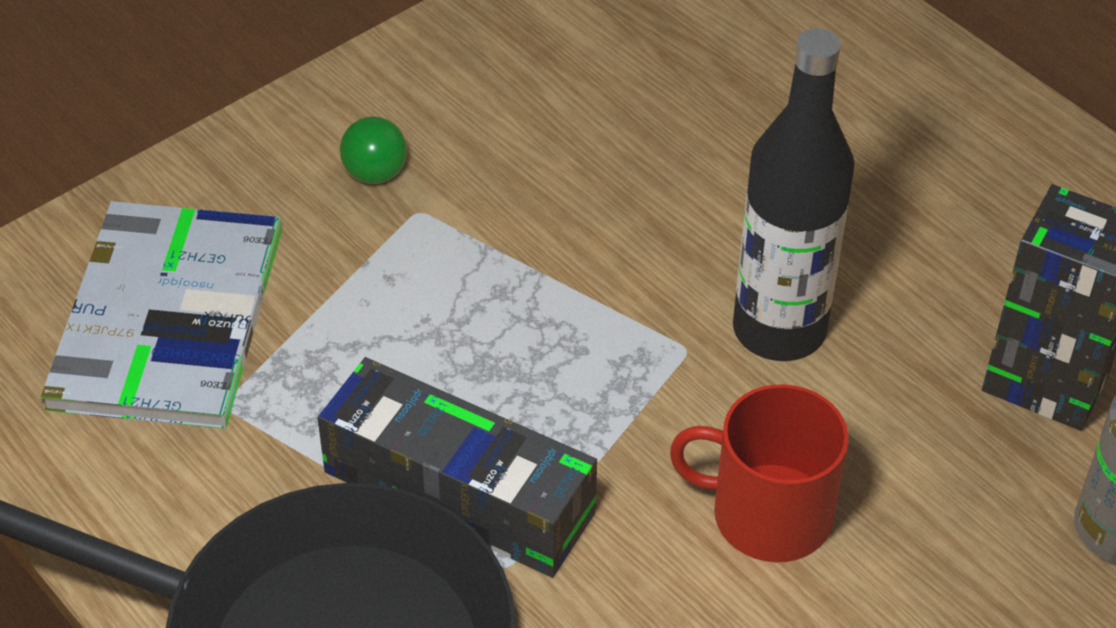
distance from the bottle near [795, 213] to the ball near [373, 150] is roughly 0.4m
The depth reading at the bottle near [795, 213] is 1.5m.
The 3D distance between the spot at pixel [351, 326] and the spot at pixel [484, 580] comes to 0.3m.
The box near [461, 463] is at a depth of 1.5m.
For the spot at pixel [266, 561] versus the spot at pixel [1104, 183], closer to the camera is the spot at pixel [266, 561].
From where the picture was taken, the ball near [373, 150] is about 1.7m away.
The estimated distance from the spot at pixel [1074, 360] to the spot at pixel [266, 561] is 0.6m.
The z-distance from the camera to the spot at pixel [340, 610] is 1.5m.
